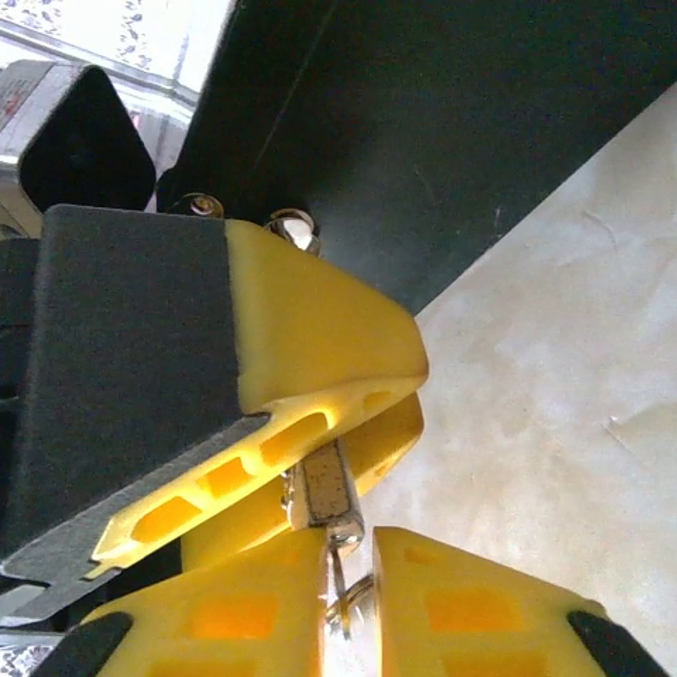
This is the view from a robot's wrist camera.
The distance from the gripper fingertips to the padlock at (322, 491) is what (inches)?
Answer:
Approximately 0.5 in.
